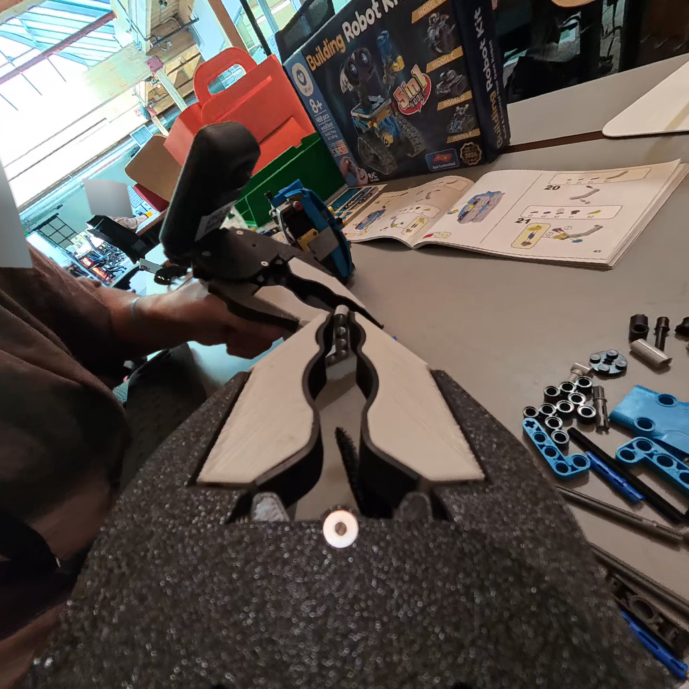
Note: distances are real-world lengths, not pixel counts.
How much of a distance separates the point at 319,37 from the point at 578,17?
1.890 meters

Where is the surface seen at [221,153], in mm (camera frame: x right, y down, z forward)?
(-73, -113, 171)

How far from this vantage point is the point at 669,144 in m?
0.254

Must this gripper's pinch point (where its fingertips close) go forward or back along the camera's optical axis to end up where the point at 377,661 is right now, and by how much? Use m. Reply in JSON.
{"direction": "back", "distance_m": 0.114}

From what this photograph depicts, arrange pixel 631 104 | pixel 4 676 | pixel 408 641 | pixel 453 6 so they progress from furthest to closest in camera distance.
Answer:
pixel 631 104, pixel 453 6, pixel 4 676, pixel 408 641

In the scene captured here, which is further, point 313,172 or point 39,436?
point 313,172

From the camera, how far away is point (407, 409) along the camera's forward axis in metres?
0.081

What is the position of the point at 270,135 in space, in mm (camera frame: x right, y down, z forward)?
(-188, -530, 732)

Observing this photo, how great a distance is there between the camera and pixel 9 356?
0.827ft

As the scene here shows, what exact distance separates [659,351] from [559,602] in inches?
6.78

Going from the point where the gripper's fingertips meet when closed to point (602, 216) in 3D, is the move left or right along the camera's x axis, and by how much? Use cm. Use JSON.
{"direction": "right", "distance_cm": 20.9}

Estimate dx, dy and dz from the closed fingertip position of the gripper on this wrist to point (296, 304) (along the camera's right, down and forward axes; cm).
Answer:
(-3.7, -1.6, 7.5)

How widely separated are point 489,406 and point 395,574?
0.515 feet

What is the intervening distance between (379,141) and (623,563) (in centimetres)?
56.2

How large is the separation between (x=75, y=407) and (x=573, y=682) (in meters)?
0.391

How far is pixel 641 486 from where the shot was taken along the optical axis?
0.400 feet

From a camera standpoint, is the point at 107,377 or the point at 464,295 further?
the point at 107,377

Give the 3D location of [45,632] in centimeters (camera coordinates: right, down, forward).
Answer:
(-20.2, 19.4, 19.5)

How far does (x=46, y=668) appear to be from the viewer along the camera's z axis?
1.59 inches

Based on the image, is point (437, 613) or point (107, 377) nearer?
point (437, 613)

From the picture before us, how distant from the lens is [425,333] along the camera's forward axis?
0.245 meters

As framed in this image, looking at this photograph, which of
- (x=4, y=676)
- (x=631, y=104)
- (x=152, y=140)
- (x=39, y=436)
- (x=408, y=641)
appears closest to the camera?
(x=408, y=641)

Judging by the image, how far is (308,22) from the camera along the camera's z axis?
3.642 ft

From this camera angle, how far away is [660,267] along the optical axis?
0.186 m

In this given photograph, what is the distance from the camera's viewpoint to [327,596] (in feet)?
0.143

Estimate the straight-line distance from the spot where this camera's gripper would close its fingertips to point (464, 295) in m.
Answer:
0.150

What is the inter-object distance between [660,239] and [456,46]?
293 millimetres
